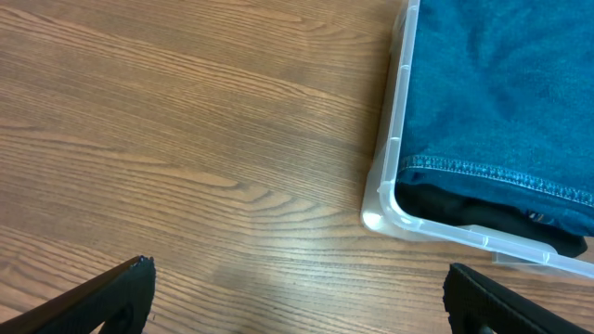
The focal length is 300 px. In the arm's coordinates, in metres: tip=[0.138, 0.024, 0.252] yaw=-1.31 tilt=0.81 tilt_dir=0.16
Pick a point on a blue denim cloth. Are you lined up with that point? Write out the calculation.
Blue denim cloth: at (497, 137)
Going straight down, the gripper lands at: (272, 275)
Gap right in the image ≈ 0.209 m
Gap up in the image ≈ 0.126 m
Image right, in the arm's axes = (cos(yaw), sin(yaw)) = (cos(-1.31), sin(-1.31)) = (0.258, -0.966)
Image up, in the arm's axes = (-sin(yaw), cos(yaw)) = (0.966, 0.258)
Move = gap right × image right + gap up × image up = 0.209 × (0.258, -0.966) + 0.126 × (0.966, 0.258) = (0.176, -0.169) m
New position = tip + move = (0.138, 0.024) + (0.176, -0.169) = (0.314, -0.145) m
Distance to move = √(0.176² + (-0.169)²) = 0.244 m
Lined up (within 0.02 m)? 0.244 ≥ 0.02, so no
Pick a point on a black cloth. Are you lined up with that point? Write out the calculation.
Black cloth: at (425, 200)
Going straight down, the gripper lands at: (272, 275)
Gap right in the image ≈ 0.149 m
Gap up in the image ≈ 0.072 m
Image right, in the arm's axes = (cos(yaw), sin(yaw)) = (cos(-1.31), sin(-1.31)) = (0.258, -0.966)
Image up, in the arm's axes = (-sin(yaw), cos(yaw)) = (0.966, 0.258)
Move = gap right × image right + gap up × image up = 0.149 × (0.258, -0.966) + 0.072 × (0.966, 0.258) = (0.108, -0.125) m
New position = tip + move = (0.138, 0.024) + (0.108, -0.125) = (0.246, -0.101) m
Distance to move = √(0.108² + (-0.125)²) = 0.165 m
Lined up (within 0.02 m)? 0.165 ≥ 0.02, so no
